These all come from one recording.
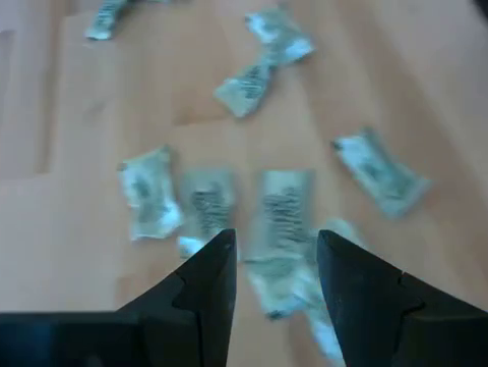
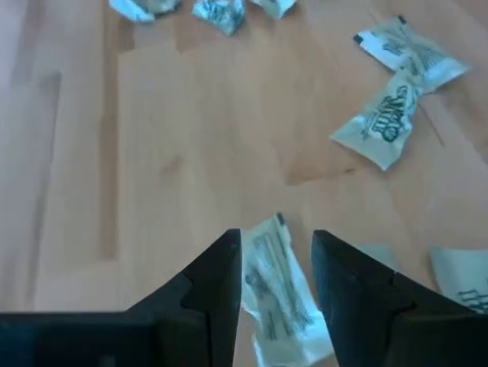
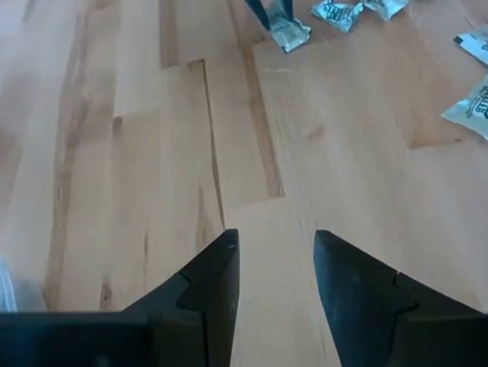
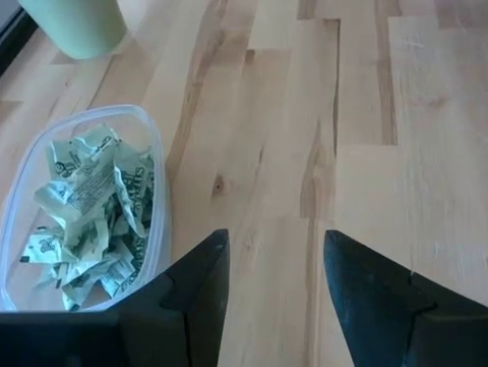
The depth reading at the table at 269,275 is 204 millimetres.
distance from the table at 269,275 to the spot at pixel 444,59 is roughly 233 millimetres
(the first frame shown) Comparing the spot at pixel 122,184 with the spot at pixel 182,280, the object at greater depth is the spot at pixel 122,184.
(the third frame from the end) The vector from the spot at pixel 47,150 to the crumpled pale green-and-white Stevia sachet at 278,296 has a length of 166 millimetres.
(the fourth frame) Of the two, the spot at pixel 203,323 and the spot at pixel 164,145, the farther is the spot at pixel 164,145.
